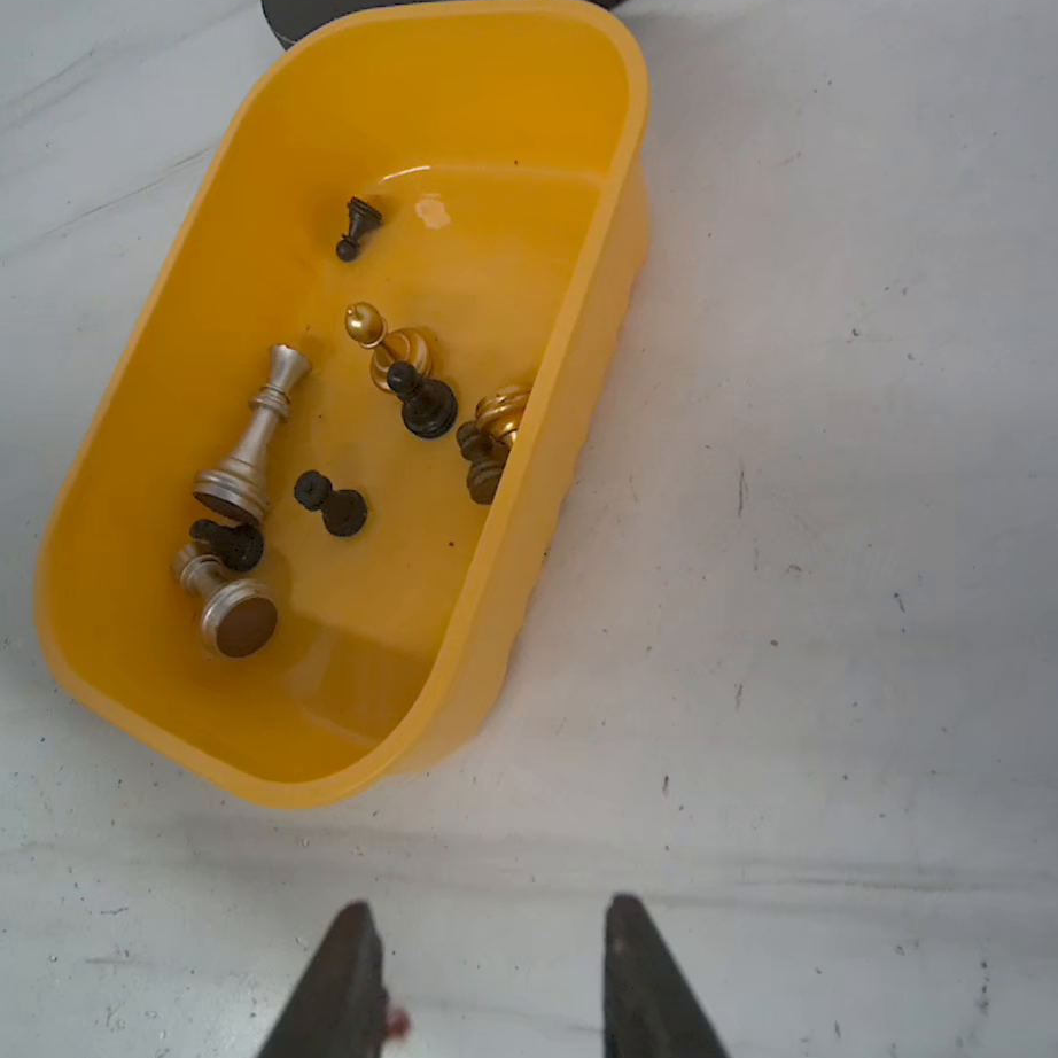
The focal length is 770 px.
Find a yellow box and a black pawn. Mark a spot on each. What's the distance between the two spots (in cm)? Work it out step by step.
Yellow box: at (472, 111), depth ≈ 29.6 cm
Black pawn: at (426, 398), depth ≈ 28.0 cm
Difference in the image plane ≈ 10.6 cm
Depth difference = 29.6 - 28.0 = 1.6 cm
Distance = √(difference in the image plane² + depth difference²) = √(10.6² + 1.6²) = 10.7 cm
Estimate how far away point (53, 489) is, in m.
0.369
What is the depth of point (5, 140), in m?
0.495
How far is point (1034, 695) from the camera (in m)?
0.196
